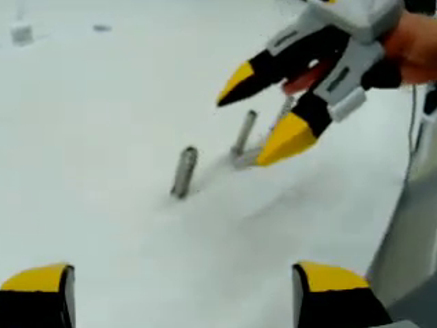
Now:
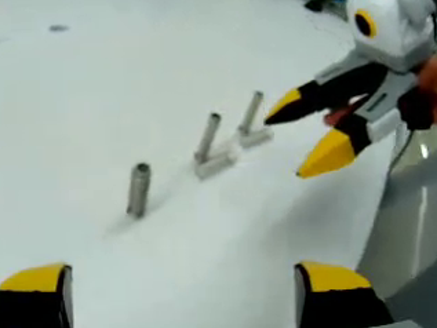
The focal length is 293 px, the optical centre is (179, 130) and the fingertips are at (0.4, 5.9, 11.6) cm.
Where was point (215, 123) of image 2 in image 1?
[251, 120]
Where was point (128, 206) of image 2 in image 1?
[173, 186]
